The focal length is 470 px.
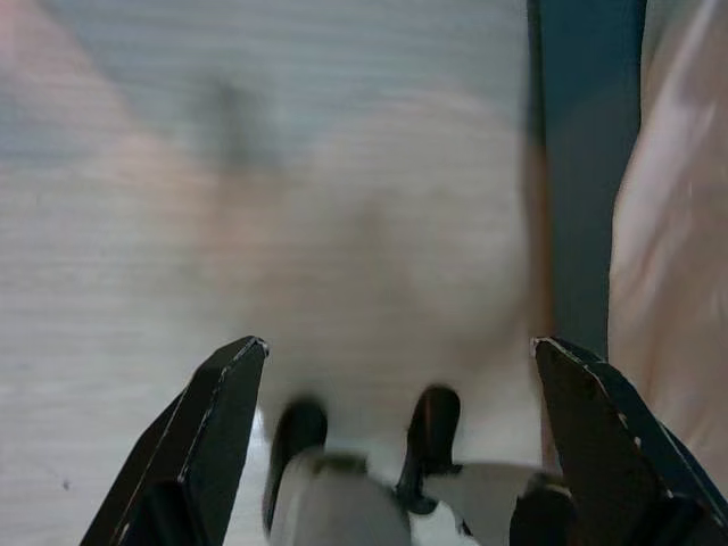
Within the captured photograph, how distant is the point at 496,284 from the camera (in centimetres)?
77.1

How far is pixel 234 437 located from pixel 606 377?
2.88 inches

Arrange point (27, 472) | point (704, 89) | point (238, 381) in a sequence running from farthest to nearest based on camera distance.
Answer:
point (27, 472) > point (704, 89) > point (238, 381)

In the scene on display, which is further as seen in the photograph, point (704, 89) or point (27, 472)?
point (27, 472)

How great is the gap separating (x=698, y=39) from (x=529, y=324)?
45.0 cm

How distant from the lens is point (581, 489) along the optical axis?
0.087m

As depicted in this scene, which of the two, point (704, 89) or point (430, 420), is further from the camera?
point (430, 420)

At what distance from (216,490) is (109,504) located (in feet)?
0.060

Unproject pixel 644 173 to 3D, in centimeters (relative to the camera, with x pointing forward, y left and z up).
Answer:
(52.7, -31.7, 11.1)

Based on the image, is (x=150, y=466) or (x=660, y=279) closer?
(x=150, y=466)

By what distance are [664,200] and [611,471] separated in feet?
1.674

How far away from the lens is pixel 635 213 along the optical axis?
1.777ft

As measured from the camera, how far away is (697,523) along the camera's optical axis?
2.74 inches

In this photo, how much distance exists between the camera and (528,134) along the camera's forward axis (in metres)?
0.820

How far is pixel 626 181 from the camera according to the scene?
1.828ft

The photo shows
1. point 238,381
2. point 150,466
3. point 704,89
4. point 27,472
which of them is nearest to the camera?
point 150,466

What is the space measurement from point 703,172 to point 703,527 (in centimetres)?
50.4

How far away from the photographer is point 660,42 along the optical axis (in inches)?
20.68

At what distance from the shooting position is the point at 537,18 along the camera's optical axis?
836 millimetres

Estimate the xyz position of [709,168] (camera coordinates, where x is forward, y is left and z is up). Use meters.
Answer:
(0.457, -0.340, 0.101)

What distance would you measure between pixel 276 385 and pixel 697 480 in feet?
2.107

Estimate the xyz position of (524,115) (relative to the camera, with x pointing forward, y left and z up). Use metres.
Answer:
(0.823, -0.281, 0.276)

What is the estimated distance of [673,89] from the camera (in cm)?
49.7
